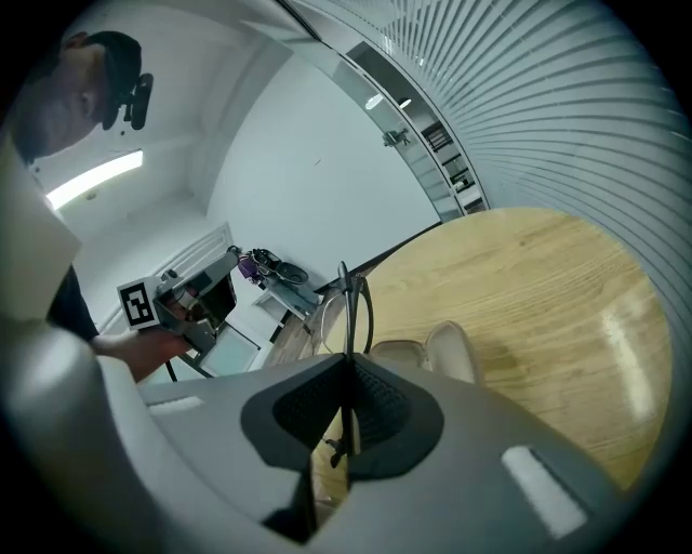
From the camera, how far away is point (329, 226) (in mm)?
2044

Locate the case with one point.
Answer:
(433, 348)

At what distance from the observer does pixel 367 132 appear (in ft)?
4.234

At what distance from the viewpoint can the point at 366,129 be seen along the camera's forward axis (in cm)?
127.1

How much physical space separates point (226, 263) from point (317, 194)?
1864 millimetres

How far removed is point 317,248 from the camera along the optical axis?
2302mm

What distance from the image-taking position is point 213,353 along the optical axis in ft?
6.891

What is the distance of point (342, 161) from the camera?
1525 mm

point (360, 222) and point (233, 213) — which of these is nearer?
point (360, 222)

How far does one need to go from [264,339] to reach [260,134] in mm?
3218

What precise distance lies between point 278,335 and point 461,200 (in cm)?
351.9

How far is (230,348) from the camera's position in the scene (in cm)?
234.2

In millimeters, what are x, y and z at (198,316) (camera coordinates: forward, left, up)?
(201, 238, -67)

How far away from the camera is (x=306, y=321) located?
2449mm

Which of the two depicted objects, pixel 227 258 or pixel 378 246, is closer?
pixel 227 258

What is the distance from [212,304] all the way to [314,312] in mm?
2352

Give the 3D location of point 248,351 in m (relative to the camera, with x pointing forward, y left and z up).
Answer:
(2.535, 1.820, -1.395)

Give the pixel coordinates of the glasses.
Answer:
[348,303]

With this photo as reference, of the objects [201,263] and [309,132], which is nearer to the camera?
[309,132]
